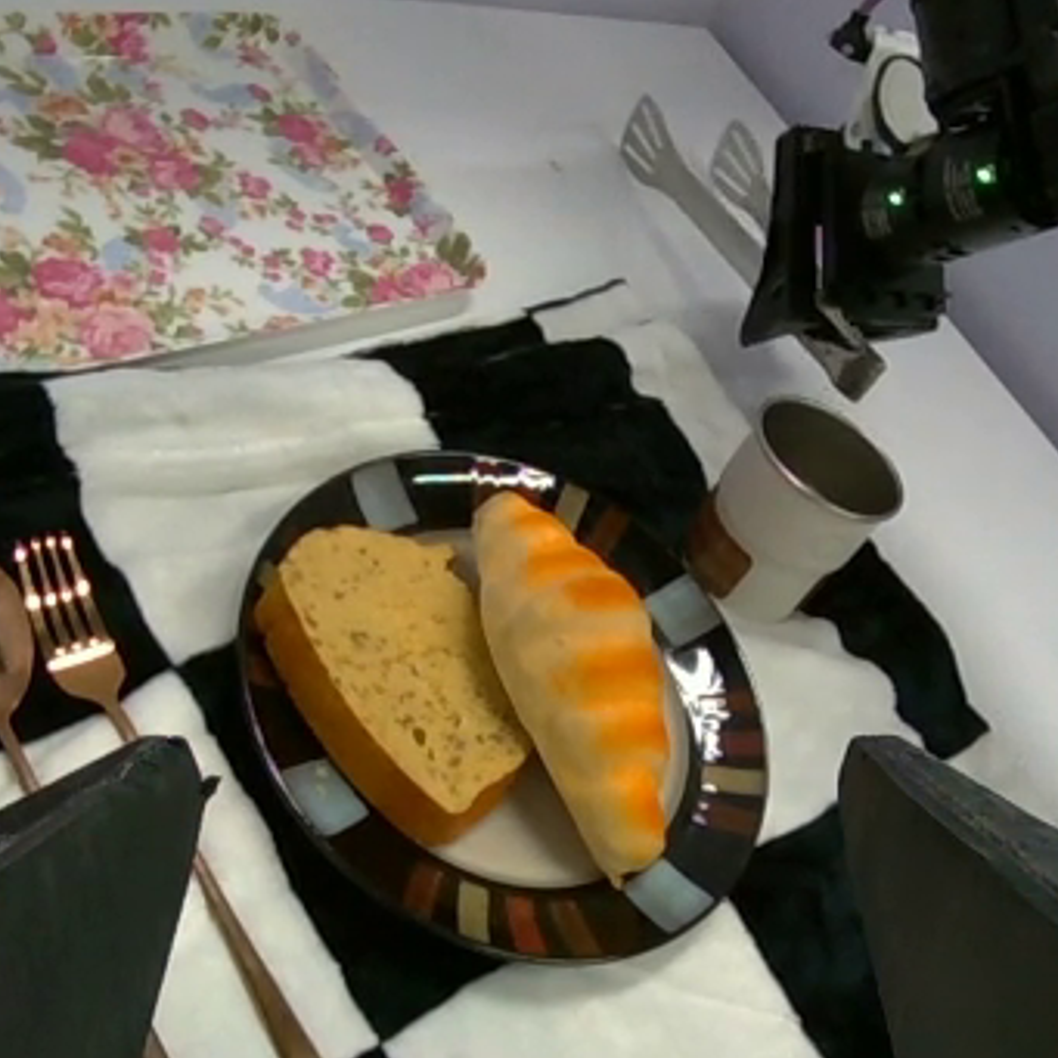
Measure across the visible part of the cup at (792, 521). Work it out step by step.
True span ≈ 6.9 cm
Endpoints: (731, 460), (839, 567)
Span in the image = √((839 - 731)² + (567 - 460)²) = 152 px
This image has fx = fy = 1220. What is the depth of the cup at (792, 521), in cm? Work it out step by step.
Distance = focal length × true span / span in the image = 1220 × 6.9 / 152 = 55.4 cm
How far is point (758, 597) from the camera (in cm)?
56.6
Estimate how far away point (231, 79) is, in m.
0.64
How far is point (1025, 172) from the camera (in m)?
0.52
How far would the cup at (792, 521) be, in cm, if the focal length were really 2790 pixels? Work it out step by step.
Distance = focal length × true span / span in the image = 2790 × 6.9 / 152 = 126.7 cm
